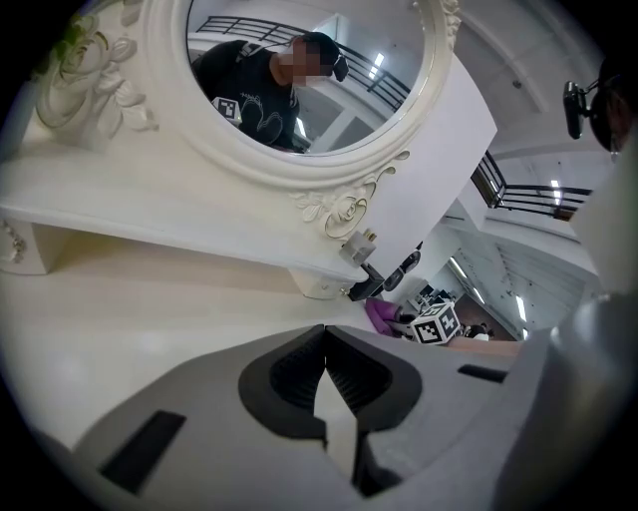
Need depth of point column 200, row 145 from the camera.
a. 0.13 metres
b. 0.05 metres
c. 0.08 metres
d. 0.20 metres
a. 0.13 metres
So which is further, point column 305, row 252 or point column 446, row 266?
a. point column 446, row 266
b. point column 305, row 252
a. point column 446, row 266
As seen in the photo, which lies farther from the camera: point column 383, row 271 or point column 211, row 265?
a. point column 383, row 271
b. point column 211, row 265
a. point column 383, row 271
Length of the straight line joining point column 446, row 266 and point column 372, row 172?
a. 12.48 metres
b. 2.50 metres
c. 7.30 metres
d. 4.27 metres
d. 4.27 metres
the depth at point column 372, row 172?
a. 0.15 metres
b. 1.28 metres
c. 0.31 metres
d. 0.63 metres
c. 0.31 metres
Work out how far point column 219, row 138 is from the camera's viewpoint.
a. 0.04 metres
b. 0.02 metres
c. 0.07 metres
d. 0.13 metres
d. 0.13 metres
